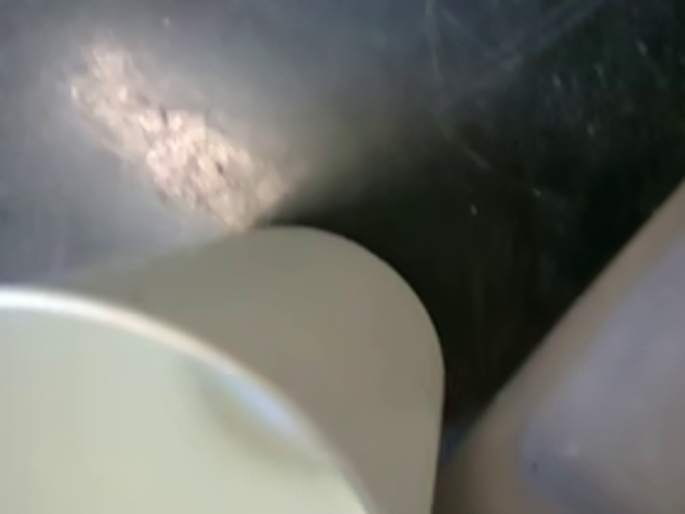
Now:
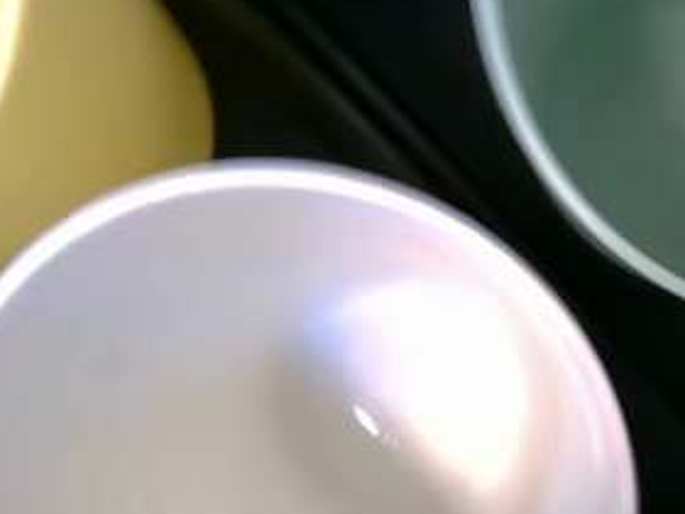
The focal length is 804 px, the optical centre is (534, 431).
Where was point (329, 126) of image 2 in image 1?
out of view
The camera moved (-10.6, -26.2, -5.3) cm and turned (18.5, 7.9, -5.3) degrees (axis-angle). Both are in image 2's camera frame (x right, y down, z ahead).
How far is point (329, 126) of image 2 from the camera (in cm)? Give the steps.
In image 1: out of view, so can't triangulate
Depth by eye ≈ 15.7 cm
